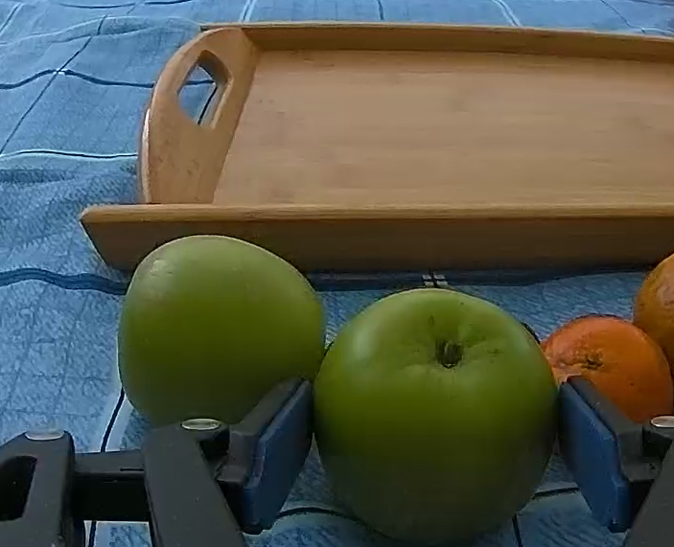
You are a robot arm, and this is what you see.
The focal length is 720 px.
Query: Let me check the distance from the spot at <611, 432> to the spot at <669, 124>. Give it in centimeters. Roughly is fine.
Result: 31cm
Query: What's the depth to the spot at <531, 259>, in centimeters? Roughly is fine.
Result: That's 26cm.
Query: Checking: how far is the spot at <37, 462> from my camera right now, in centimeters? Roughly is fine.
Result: It's 9cm away.
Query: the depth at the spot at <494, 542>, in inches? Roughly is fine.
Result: Depth: 6in.
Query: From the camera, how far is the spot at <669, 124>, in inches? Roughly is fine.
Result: The camera is 14in from the spot at <669, 124>.
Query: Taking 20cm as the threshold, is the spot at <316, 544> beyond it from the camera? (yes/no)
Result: no
